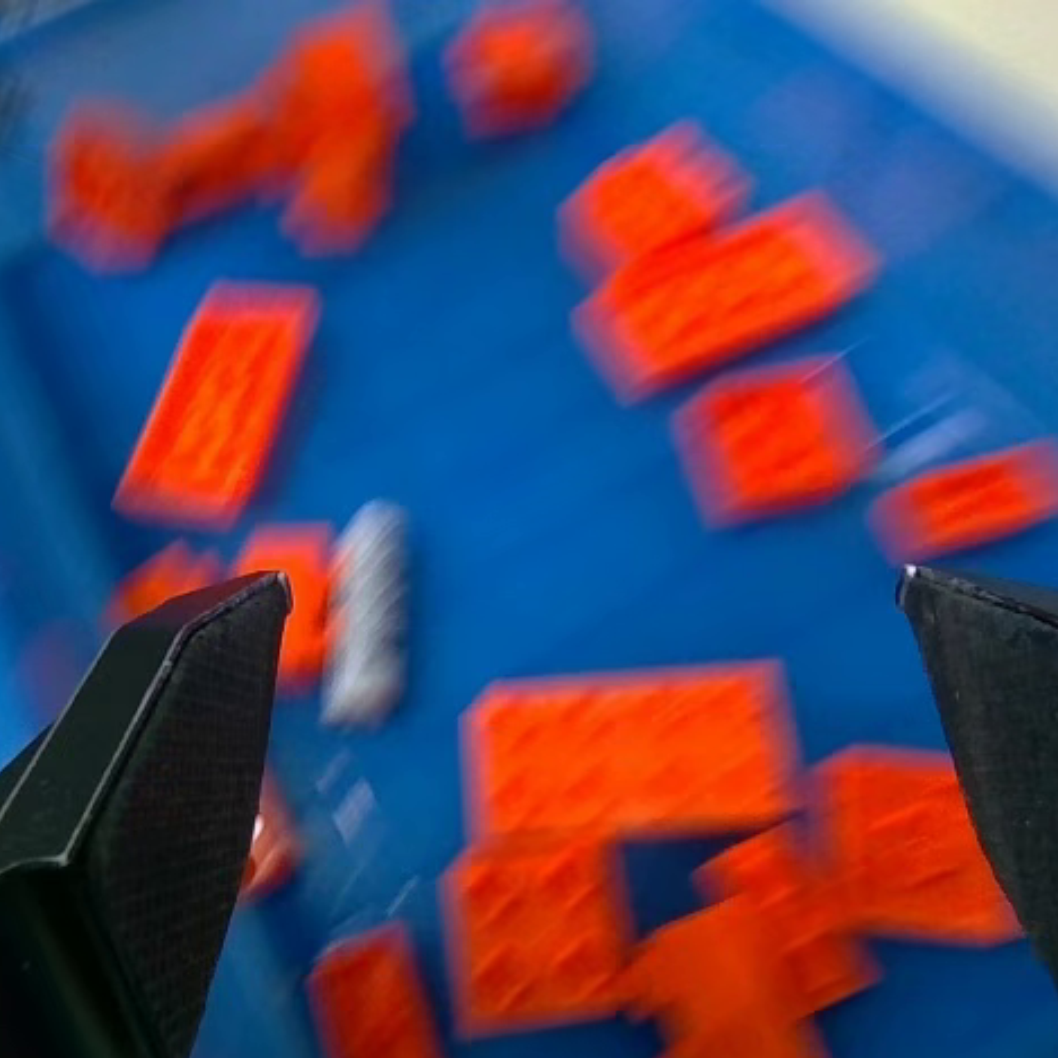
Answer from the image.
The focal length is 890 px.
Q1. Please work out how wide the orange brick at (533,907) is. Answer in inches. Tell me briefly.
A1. The width of the orange brick at (533,907) is 1.3 inches.

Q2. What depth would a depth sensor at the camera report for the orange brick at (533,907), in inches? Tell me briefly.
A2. In camera coordinates, the orange brick at (533,907) has a depth of 6.2 inches.

